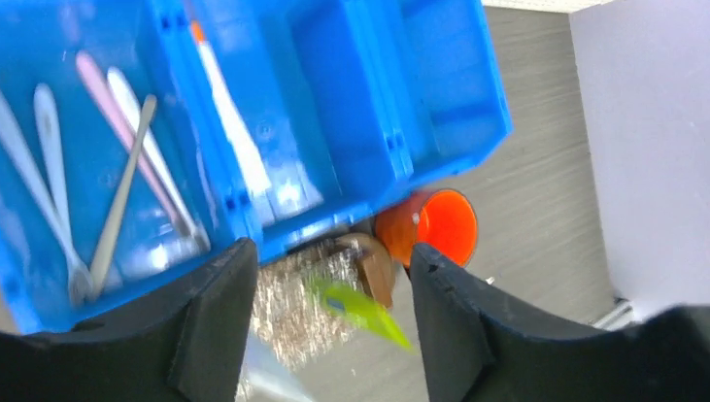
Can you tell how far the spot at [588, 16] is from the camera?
66.9 centimeters
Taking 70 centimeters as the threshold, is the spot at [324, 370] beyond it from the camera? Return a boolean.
False
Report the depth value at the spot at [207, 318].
8.9 centimeters
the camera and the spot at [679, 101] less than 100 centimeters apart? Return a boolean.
True
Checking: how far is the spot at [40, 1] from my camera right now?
24.8 centimeters
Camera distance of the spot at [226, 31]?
40.6 centimeters
